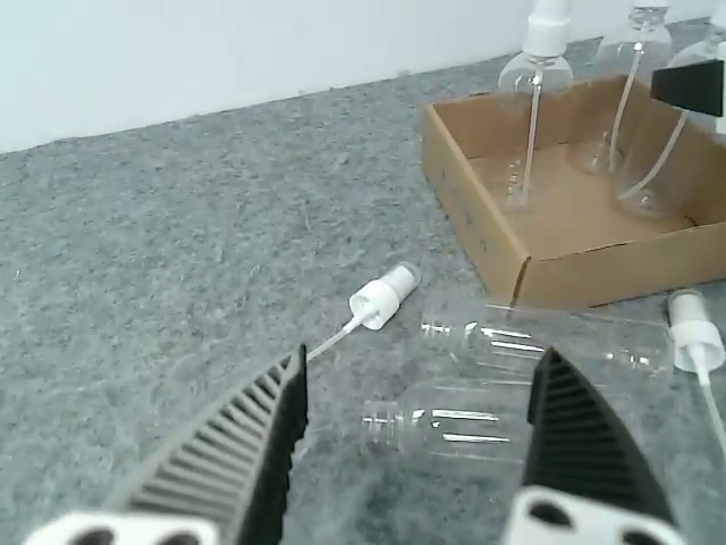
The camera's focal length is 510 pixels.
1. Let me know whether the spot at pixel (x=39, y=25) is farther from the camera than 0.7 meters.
no
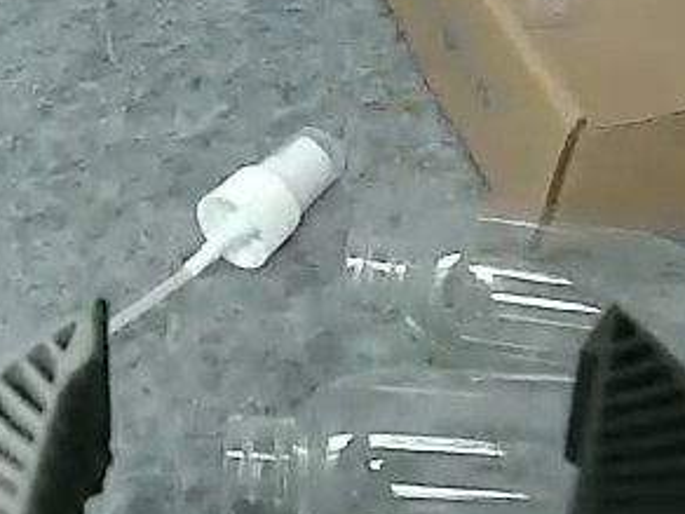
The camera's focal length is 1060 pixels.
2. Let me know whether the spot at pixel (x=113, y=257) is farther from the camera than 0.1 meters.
yes
